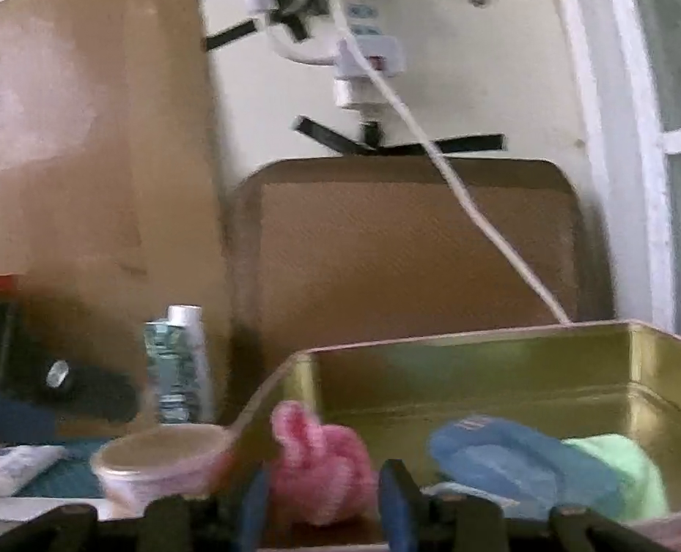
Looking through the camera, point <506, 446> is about 27.2 centimeters away.
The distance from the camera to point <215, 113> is 54.8 centimeters.
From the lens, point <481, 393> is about 43.5 centimeters away.
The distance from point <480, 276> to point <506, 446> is 25.9 centimeters.
